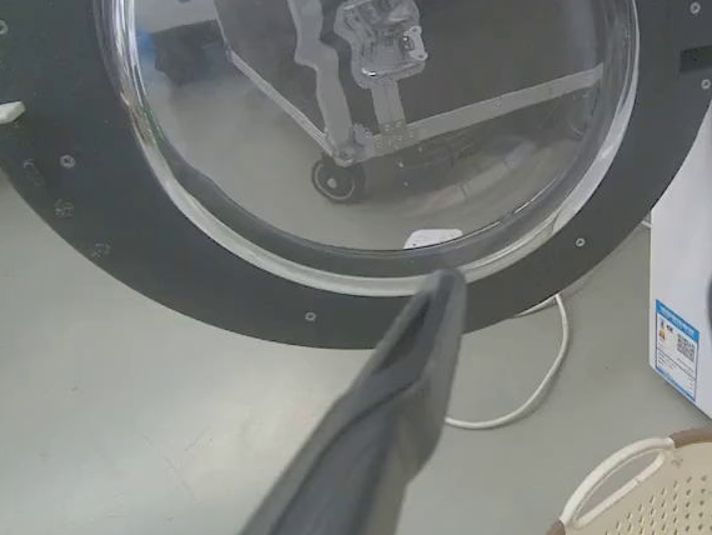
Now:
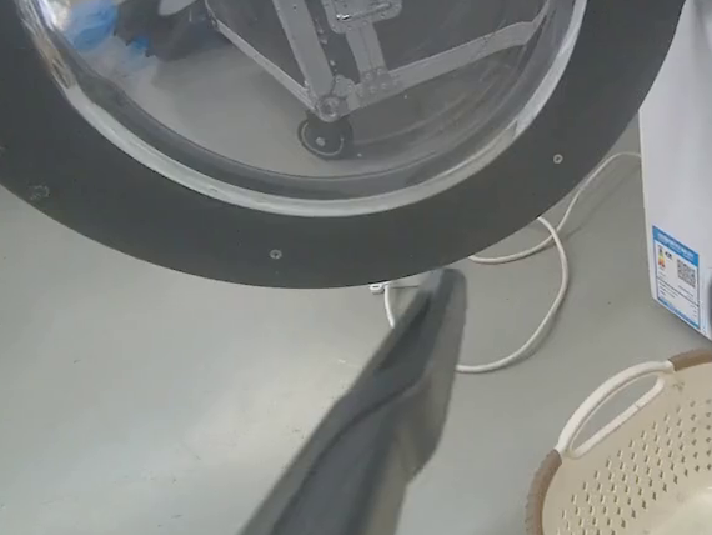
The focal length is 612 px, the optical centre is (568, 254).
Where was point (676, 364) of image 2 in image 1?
[676, 441]
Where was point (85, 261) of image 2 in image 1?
[89, 285]
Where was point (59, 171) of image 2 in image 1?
[121, 232]
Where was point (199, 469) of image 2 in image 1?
[195, 509]
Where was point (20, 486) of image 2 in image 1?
[12, 514]
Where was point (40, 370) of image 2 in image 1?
[38, 395]
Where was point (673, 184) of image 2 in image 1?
[680, 264]
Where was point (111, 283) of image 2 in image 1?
[114, 310]
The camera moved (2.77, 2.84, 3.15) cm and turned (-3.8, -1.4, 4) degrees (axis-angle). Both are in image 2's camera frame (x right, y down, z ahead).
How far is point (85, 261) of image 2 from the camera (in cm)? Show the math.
Match in image 1: (89, 285)
Lens distortion: too large to triangulate
Estimated depth ~ 100.3 cm
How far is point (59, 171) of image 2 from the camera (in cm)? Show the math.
Match in image 1: (121, 232)
Lens distortion: too large to triangulate
Estimated depth ~ 34.6 cm
